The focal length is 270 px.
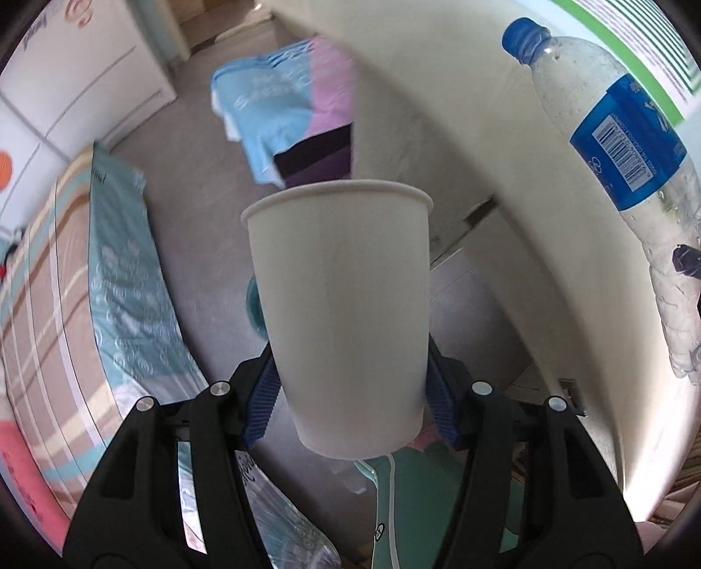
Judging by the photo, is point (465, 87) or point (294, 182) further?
point (294, 182)

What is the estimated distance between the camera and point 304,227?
6.3cm

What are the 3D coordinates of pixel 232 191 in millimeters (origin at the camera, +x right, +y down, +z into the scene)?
(-469, -329, 944)

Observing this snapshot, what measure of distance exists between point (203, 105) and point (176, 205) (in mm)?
629

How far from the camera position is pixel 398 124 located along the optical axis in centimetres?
36.3

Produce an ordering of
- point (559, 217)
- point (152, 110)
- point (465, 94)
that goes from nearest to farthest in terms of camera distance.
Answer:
point (559, 217) < point (465, 94) < point (152, 110)

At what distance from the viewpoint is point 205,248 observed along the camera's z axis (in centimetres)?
89.4

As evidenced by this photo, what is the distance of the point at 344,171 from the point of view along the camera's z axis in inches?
35.48

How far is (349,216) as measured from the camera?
0.208ft

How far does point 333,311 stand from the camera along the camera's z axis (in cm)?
6.5

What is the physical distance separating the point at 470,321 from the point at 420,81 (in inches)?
31.70

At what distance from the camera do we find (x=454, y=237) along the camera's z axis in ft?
1.38

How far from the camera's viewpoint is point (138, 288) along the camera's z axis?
591mm

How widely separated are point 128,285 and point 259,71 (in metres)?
0.70

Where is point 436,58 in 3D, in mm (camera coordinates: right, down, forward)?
(85, -221, 198)

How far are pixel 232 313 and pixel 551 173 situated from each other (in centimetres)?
91.3

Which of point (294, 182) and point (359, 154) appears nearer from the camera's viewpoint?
point (359, 154)

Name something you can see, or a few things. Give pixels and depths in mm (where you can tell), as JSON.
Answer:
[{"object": "water bottle", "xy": [627, 145]}, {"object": "white paper cup", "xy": [340, 307], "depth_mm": 65}, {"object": "pale table", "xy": [504, 153], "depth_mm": 173}]
